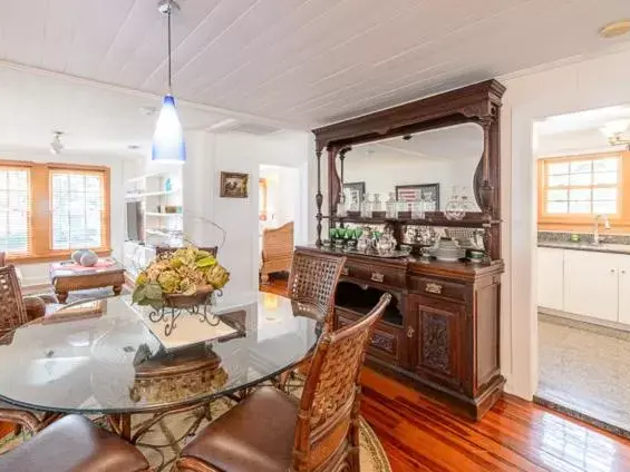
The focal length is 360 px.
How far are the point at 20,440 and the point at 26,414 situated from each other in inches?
32.3

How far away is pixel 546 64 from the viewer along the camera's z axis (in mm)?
2343

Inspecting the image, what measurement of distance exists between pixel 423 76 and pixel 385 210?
1.20m

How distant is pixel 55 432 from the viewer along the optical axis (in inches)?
46.3

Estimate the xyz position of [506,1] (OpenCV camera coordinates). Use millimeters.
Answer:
(837, -1034, 1646)

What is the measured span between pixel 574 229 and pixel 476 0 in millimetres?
4107

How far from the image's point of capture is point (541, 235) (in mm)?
4945

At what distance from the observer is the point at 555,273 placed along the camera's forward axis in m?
4.34

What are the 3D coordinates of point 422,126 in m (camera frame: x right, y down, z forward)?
(0.87, -0.91, 3.03)

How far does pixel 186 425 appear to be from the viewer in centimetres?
204

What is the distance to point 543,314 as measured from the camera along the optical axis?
4.43 metres

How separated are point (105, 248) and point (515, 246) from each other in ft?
21.6

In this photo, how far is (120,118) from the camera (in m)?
3.66

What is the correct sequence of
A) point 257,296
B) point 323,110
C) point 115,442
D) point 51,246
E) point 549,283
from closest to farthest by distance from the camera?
point 115,442 → point 257,296 → point 323,110 → point 549,283 → point 51,246

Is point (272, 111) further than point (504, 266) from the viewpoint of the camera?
Yes

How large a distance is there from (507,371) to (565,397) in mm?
354

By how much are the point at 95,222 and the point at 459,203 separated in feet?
20.8

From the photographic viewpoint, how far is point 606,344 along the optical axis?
3.52 meters

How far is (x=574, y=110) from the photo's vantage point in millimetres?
2342

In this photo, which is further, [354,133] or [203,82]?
[354,133]

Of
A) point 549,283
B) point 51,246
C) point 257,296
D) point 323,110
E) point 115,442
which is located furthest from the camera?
point 51,246

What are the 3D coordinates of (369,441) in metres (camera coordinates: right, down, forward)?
(0.30, 1.15, 2.02)

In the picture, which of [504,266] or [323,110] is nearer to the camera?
[504,266]
